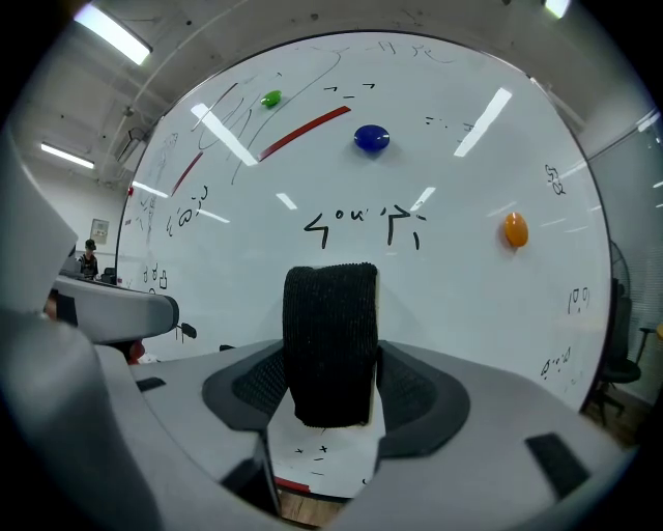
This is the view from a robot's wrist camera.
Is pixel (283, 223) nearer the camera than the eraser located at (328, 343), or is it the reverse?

Measured from the camera, the closer of pixel (283, 223) and the eraser located at (328, 343) is the eraser located at (328, 343).

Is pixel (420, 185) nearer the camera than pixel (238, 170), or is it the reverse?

Measured from the camera, the closer of pixel (420, 185) and pixel (238, 170) is pixel (420, 185).

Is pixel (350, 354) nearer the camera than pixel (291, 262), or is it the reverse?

Measured from the camera, the closer of pixel (350, 354) and pixel (291, 262) is pixel (350, 354).

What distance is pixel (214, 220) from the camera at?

Seen from the camera, pixel (214, 220) lies at a depth of 13.6 cm.

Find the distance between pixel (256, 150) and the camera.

From the viewpoint of this photo, pixel (256, 150) is 13.4 cm away.

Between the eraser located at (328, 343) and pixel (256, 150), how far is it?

Pixel (256, 150) and the eraser located at (328, 343) are 19.0 cm apart.

